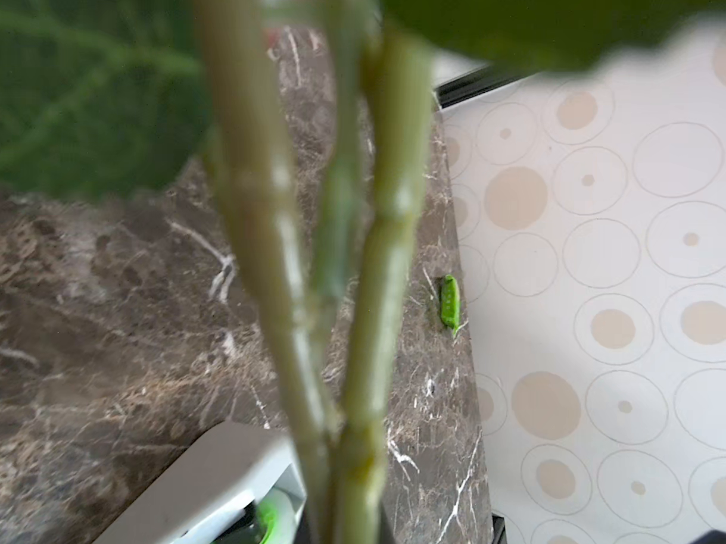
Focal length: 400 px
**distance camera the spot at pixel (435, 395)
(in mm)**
519 mm

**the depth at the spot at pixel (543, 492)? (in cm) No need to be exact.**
69 cm

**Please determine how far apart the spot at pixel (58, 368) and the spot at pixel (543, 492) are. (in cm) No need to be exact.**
74 cm

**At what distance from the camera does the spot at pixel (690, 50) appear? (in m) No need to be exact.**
0.62 m

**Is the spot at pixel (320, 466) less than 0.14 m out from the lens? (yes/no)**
yes

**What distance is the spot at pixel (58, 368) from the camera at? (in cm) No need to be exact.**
16 cm

